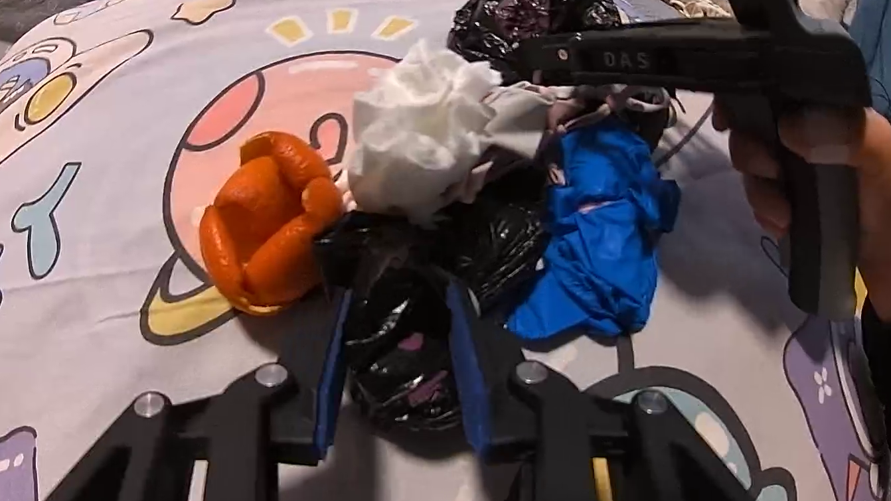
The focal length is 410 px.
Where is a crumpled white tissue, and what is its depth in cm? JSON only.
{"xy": [425, 131], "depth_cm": 11.7}
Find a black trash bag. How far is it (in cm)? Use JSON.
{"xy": [431, 277], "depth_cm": 11.6}
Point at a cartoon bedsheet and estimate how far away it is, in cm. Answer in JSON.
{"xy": [98, 118], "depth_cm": 19.7}
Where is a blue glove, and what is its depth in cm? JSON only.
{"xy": [597, 237], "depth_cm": 14.1}
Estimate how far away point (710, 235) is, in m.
0.168
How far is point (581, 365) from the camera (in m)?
0.130
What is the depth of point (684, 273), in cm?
15.5
